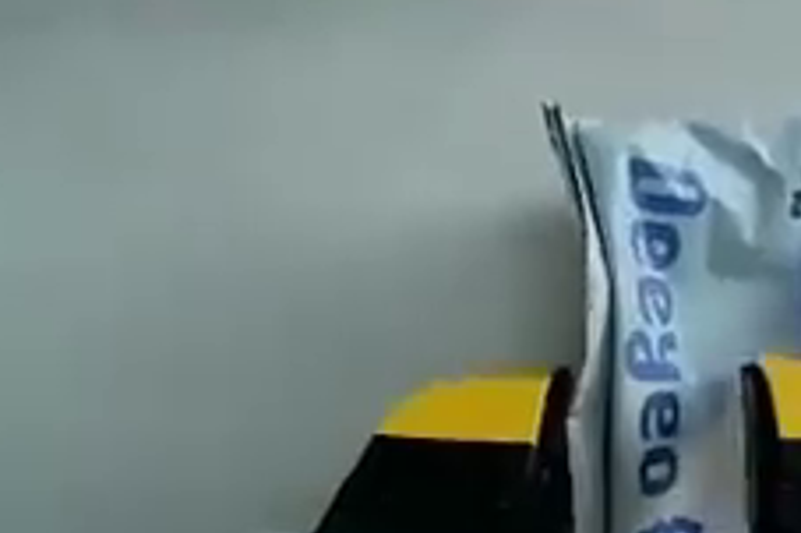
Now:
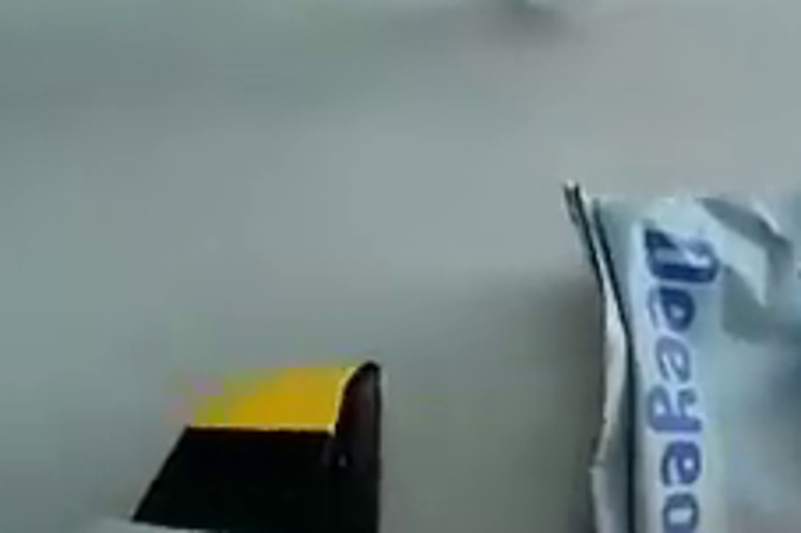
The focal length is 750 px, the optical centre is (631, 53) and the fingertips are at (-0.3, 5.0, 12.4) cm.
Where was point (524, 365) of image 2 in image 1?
[497, 302]
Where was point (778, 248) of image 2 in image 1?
[768, 182]
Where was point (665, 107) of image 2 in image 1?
[651, 28]
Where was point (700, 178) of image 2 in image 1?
[687, 106]
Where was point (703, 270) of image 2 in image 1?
[690, 202]
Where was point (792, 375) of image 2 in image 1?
[779, 320]
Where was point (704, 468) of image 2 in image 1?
[683, 420]
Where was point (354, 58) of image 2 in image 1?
out of view
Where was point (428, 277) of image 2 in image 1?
[404, 211]
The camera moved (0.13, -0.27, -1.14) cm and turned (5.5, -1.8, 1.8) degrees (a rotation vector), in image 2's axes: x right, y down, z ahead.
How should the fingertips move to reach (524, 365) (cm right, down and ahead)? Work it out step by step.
Match in image 1: (497, 302)
Lens distortion: too large to triangulate
Depth ≈ 14.0 cm
Right of the camera ≈ -2.2 cm
Down from the camera ≈ 6.3 cm
Offset = (right, down, depth) − fingertips = (-2.2, 6.3, 14.0) − (-0.3, 5.0, 12.4) = (-1.9, 1.3, 1.6) cm
Between the fingers? no
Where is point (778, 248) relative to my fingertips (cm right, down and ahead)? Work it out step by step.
Match in image 1: (768, 182)
Lens distortion: too large to triangulate
Depth ≈ 14.8 cm
Right of the camera ≈ 3.0 cm
Down from the camera ≈ 4.0 cm
Offset = (right, down, depth) − fingertips = (3.0, 4.0, 14.8) − (-0.3, 5.0, 12.4) = (3.3, -1.0, 2.4) cm
Between the fingers? no
